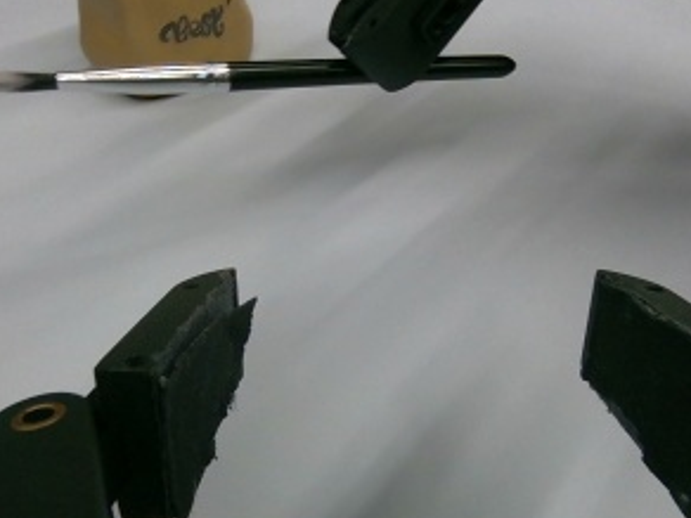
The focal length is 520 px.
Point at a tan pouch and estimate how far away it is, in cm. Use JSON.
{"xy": [147, 24], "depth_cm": 22.8}
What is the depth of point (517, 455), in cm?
15.9
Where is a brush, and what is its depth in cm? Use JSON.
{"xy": [252, 74], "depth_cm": 14.0}
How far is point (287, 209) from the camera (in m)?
0.22
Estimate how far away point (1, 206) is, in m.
0.21
